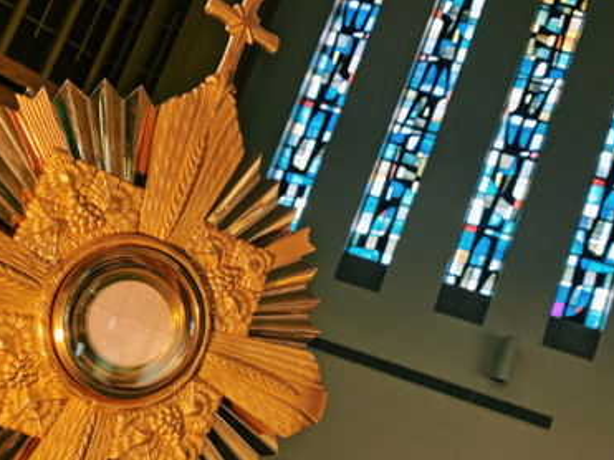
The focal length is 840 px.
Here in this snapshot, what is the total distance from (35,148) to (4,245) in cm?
23

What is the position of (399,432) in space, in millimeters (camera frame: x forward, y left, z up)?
(6018, -658, -1441)

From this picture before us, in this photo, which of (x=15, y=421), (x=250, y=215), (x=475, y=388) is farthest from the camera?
(x=475, y=388)

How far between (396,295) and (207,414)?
4.24 metres

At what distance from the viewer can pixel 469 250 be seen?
6541mm

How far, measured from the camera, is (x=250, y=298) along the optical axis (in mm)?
2211

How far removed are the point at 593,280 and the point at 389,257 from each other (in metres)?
1.58

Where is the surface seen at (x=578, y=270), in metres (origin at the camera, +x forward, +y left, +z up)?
(6.58, -2.10, -0.31)

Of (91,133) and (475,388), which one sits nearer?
(91,133)

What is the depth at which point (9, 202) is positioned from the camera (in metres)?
1.84

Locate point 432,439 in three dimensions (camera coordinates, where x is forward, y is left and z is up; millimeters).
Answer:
(6009, -891, -1484)

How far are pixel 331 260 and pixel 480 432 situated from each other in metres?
1.63

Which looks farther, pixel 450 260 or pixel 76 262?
pixel 450 260

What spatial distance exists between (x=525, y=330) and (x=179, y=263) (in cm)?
466

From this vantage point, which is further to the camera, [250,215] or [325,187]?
[325,187]

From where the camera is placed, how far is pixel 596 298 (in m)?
6.50

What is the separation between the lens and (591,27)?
6806 mm

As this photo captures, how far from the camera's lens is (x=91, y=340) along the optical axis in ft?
6.13

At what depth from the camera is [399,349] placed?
6.16 meters

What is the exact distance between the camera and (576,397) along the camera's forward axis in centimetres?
611

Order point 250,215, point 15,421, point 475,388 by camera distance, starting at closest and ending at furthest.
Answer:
point 15,421 < point 250,215 < point 475,388

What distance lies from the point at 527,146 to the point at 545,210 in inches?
22.5

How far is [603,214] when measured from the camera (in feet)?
21.9
